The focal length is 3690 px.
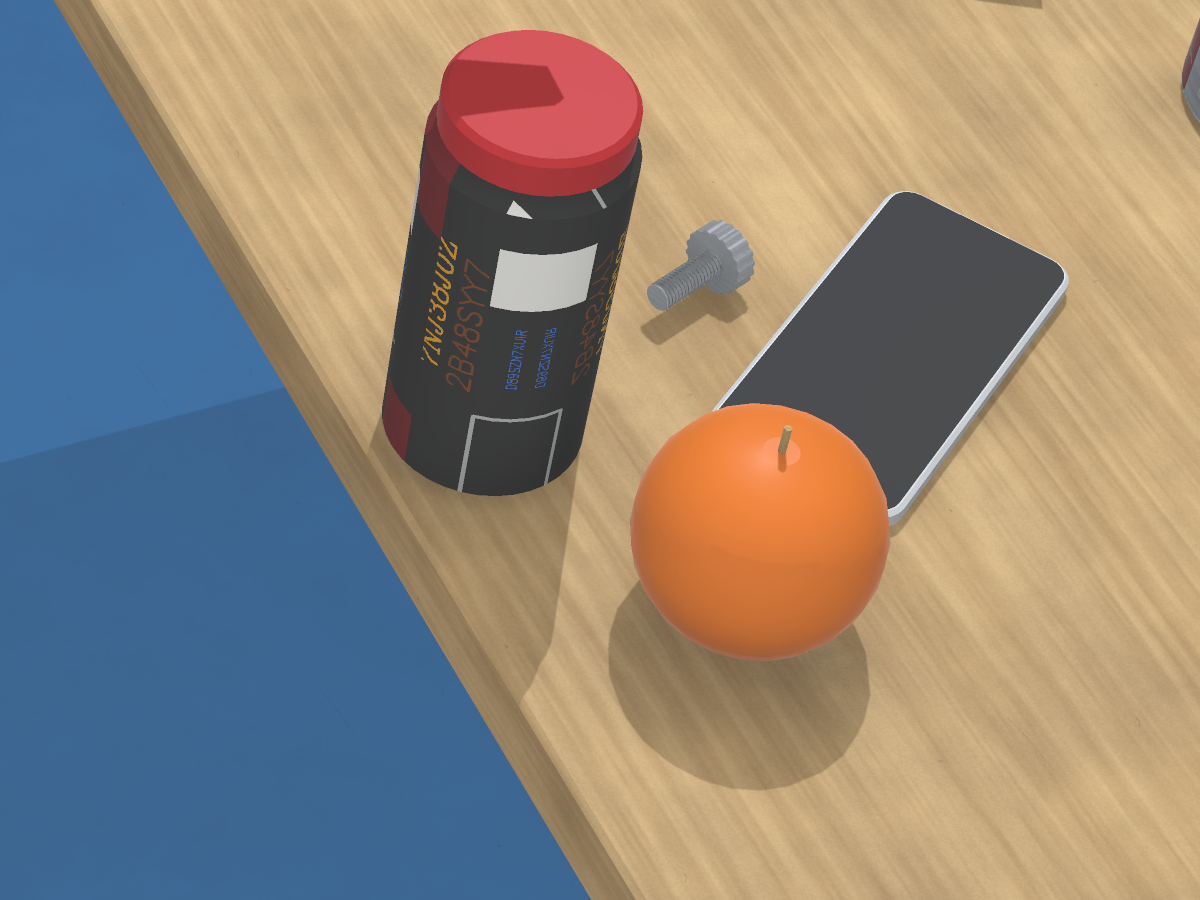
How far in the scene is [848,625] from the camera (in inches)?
44.09

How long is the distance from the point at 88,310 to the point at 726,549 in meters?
1.352

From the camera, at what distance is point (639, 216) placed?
126.6 centimetres

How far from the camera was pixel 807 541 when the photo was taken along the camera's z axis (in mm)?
1089

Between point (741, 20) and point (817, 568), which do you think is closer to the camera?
point (817, 568)

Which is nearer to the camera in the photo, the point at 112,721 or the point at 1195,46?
the point at 1195,46

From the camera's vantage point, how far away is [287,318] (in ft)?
3.968

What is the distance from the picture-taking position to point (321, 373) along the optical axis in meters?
1.195

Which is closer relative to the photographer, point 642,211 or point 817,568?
point 817,568

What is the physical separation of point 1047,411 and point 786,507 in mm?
174

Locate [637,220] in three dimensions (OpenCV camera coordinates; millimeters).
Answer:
(13, -79, 1265)

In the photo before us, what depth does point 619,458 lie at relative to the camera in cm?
118.8

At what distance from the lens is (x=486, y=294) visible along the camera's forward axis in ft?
3.598

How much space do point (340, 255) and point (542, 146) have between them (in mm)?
183

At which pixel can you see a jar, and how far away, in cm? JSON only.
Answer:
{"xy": [512, 261], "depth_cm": 108.5}

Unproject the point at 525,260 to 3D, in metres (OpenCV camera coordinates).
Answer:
(-0.022, -0.056, 1.084)

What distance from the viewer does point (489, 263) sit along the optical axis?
1.087 meters

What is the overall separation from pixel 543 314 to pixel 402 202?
0.165 meters
